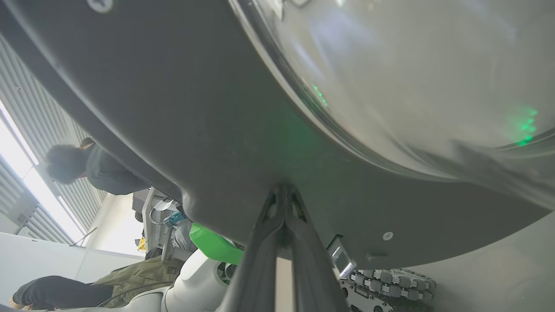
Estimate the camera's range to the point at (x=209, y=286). 30.3 cm
